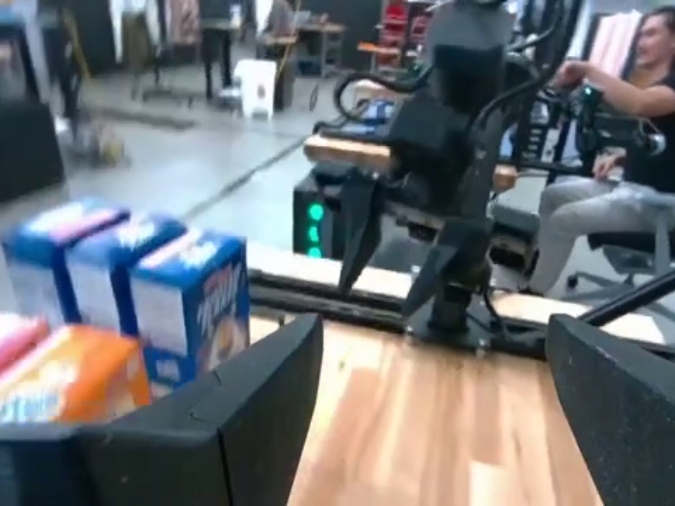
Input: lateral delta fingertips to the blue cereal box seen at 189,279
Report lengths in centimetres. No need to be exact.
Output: 14 left
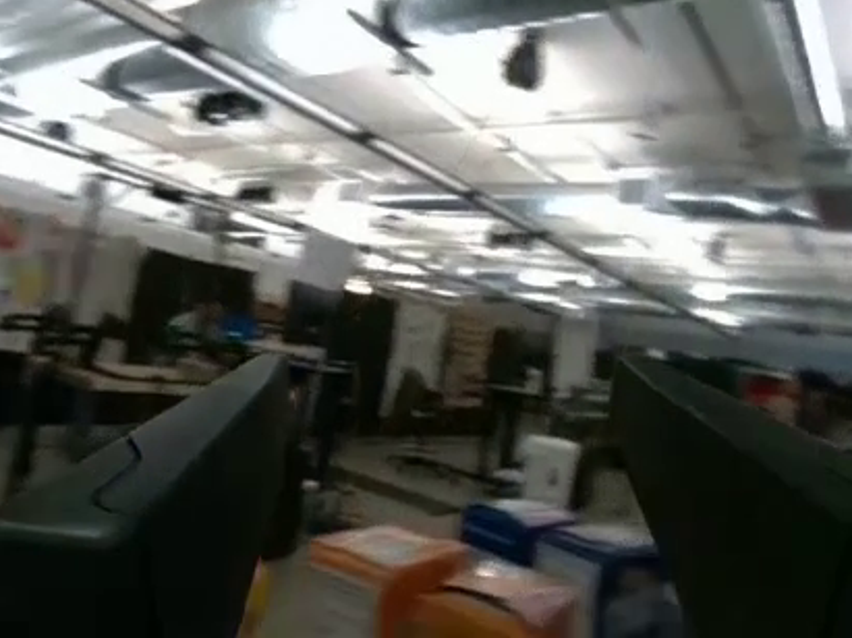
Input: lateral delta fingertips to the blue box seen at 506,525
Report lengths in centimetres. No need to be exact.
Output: 5 right
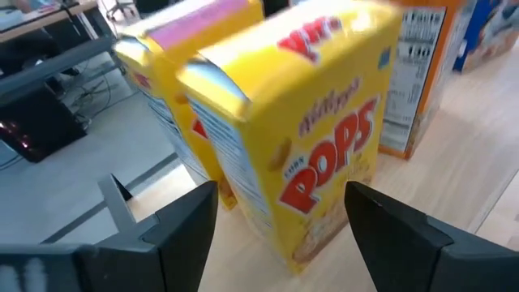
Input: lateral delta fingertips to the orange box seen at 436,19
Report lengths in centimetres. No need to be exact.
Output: 7 right
